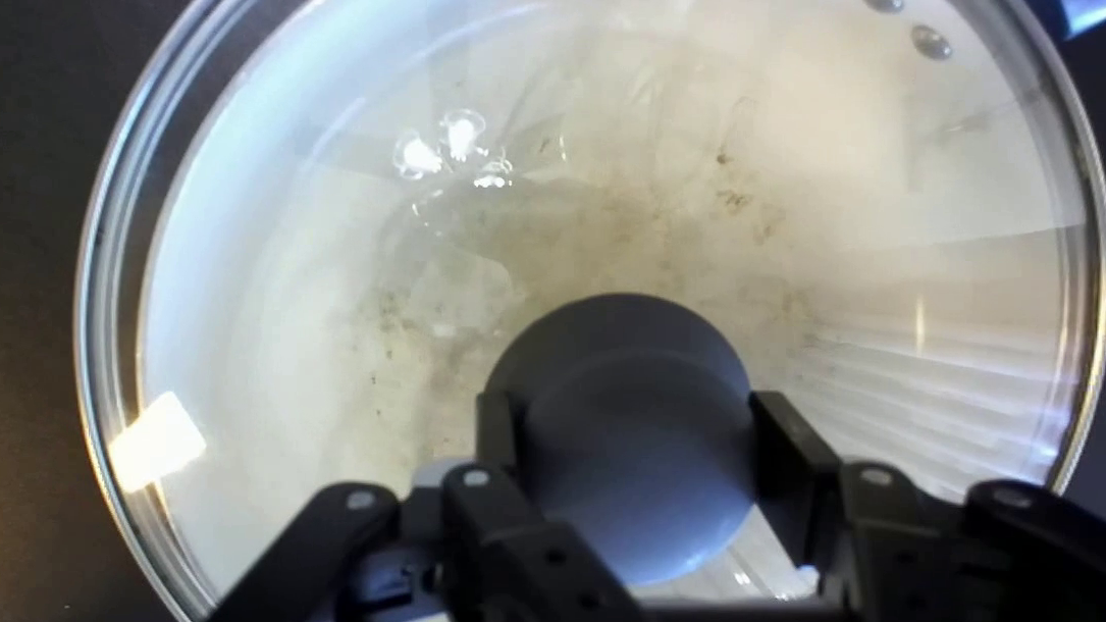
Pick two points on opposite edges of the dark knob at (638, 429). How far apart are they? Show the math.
Physical size ≈ 6.2 cm
Opposite edges: (524, 332), (744, 520)
Size in pixels = √((744 − 524)² + (520 − 332)²) = 289 px
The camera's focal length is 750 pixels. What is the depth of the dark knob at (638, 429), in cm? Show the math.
Depth = focal length × physical size ÷ size in pixels = 750 × 6.2 ÷ 289 = 16.1 cm
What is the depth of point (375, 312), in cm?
26.8
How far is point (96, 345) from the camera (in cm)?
19.5
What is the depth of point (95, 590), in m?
0.309
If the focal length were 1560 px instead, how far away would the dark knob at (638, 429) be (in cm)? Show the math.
Depth = focal length × physical size ÷ size in pixels = 1560 × 6.2 ÷ 289 = 33.5 cm
